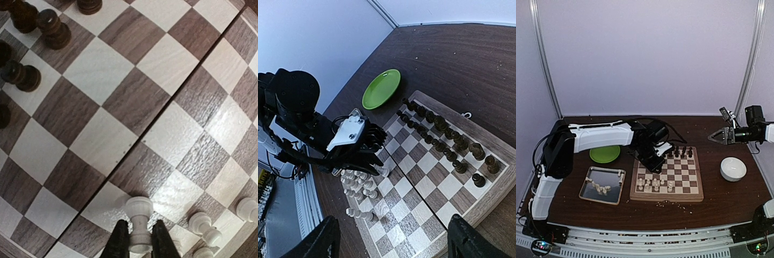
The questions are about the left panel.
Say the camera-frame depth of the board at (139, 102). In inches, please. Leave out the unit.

4.0

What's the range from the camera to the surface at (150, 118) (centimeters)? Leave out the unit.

10.4

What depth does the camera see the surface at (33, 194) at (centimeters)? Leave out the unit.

10.1

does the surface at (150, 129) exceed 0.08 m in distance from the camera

yes

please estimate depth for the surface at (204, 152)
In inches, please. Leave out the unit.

4.3

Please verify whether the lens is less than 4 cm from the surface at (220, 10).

no

